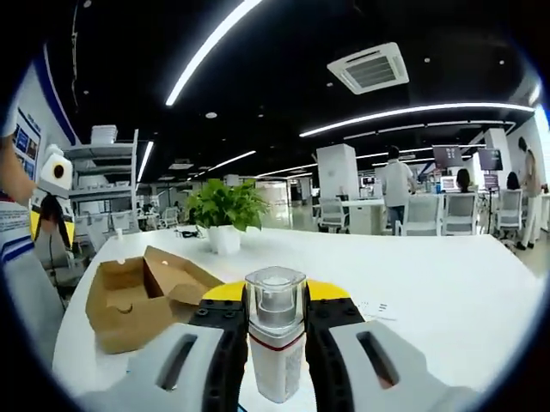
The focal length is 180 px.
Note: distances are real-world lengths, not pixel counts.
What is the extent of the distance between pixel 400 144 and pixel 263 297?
6596 millimetres

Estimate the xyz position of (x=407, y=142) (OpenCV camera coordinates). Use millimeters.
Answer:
(4403, -2031, 4619)

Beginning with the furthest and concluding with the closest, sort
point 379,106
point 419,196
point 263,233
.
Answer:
point 379,106
point 419,196
point 263,233

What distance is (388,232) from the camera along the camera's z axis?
9.489 feet

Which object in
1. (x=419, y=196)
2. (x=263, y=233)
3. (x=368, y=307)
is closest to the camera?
(x=368, y=307)

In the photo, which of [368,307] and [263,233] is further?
[263,233]

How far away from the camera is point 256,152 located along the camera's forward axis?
5321 mm

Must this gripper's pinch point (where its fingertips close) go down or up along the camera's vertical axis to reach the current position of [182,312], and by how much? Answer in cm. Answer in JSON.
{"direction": "down", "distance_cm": 13.0}

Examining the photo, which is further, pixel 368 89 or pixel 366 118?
pixel 366 118

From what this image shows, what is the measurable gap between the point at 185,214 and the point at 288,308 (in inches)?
247.64

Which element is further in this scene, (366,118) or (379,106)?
(366,118)

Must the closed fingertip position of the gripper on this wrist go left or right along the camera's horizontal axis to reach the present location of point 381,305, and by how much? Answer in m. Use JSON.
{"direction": "right", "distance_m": 0.198}

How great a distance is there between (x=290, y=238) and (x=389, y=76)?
244.0 centimetres

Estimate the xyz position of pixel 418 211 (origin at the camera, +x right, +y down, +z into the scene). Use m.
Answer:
(1.515, 0.094, 1.493)

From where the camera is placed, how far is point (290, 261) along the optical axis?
0.608 metres

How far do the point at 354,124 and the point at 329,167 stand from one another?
1720 millimetres

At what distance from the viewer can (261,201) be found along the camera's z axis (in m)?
0.772

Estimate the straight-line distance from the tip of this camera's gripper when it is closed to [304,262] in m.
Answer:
0.493

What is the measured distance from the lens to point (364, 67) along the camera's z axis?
1.540 m

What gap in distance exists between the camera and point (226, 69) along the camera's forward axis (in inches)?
72.03

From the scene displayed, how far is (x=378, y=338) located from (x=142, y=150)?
17.547ft

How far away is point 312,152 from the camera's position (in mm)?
5608

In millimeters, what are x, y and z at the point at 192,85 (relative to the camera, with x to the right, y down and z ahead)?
(-1221, -1715, 2027)

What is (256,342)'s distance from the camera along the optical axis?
83 mm

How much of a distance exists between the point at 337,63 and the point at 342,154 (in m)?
3.900

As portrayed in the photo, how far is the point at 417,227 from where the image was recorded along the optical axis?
1.471m

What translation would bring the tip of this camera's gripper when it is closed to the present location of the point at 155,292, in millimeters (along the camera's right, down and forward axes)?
(-278, 144, 173)
